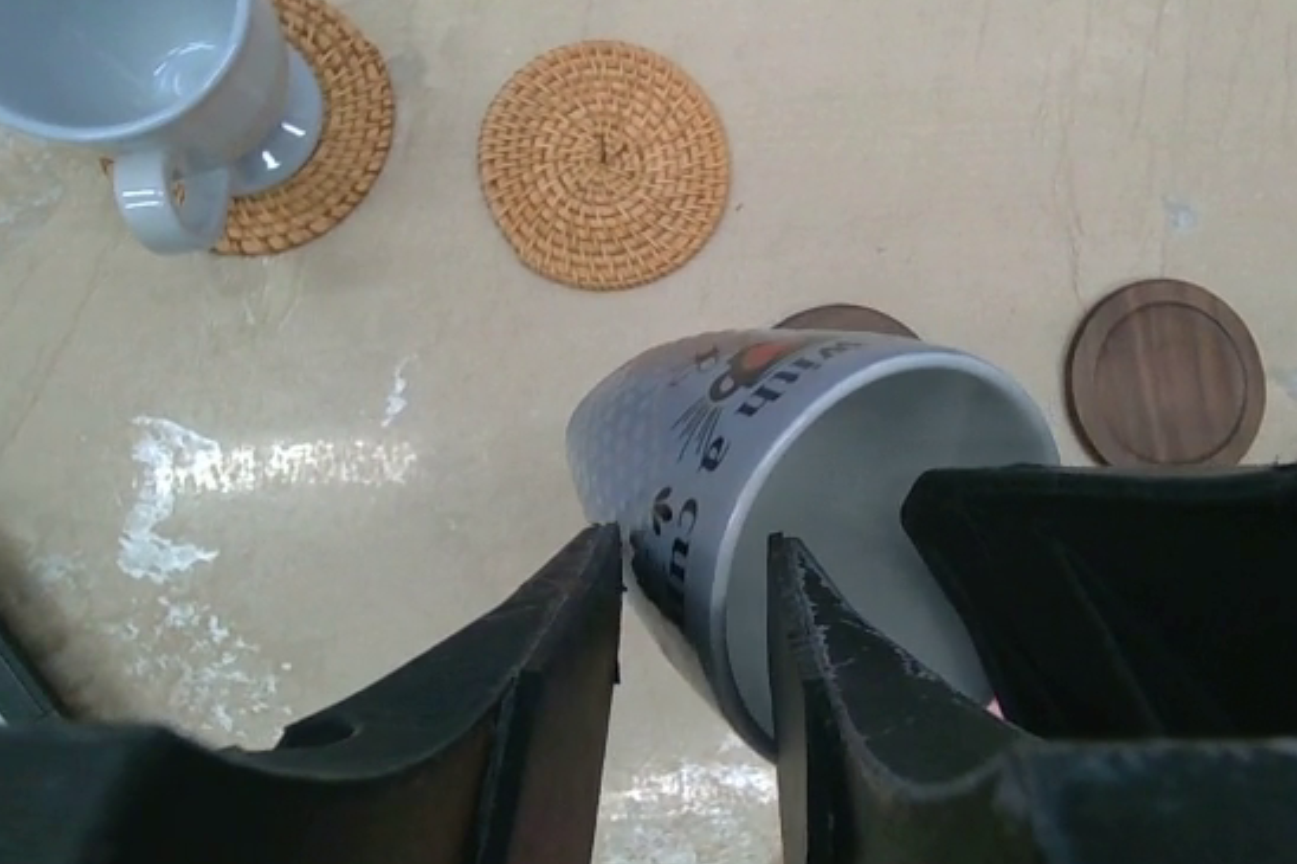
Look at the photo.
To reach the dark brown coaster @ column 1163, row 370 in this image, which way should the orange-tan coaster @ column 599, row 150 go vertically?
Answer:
Down.
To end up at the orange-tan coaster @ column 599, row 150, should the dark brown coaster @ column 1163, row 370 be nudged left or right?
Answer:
Left.
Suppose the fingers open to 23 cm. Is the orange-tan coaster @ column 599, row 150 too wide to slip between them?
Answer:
No.
